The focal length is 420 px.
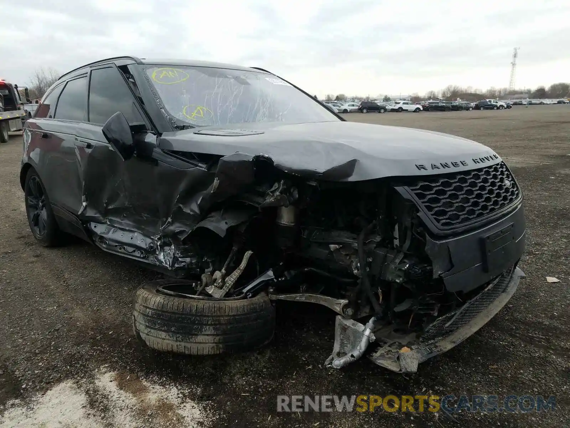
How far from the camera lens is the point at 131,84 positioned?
314 centimetres

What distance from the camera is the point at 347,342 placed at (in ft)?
7.39

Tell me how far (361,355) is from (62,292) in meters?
2.72

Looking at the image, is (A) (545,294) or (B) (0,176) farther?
(B) (0,176)

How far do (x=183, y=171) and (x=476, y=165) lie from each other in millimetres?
1773

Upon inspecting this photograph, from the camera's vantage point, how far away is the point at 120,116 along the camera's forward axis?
8.87 ft

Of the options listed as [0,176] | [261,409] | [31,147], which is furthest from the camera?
[0,176]

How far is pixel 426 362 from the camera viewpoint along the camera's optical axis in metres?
2.56

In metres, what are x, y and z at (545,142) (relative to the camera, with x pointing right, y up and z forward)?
(8.26, 2.26, 13.26)

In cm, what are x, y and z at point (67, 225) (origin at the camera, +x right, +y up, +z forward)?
(-207, -11, 400)

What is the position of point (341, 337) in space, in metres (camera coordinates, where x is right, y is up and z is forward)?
(0.31, -0.67, 2.28)

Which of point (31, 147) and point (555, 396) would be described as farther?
point (31, 147)

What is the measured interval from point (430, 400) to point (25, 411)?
2140 mm

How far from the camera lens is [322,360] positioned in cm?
260

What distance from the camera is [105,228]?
3434 mm

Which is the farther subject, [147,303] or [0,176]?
[0,176]

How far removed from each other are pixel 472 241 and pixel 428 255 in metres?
0.29

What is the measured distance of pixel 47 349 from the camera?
275 centimetres

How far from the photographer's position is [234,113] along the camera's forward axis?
10.6 ft

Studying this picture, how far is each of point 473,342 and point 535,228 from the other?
2.78 metres

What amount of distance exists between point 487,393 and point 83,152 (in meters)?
3.37

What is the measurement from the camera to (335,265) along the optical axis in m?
2.47

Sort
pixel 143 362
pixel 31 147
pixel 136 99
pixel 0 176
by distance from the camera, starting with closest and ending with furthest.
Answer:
pixel 143 362 → pixel 136 99 → pixel 31 147 → pixel 0 176
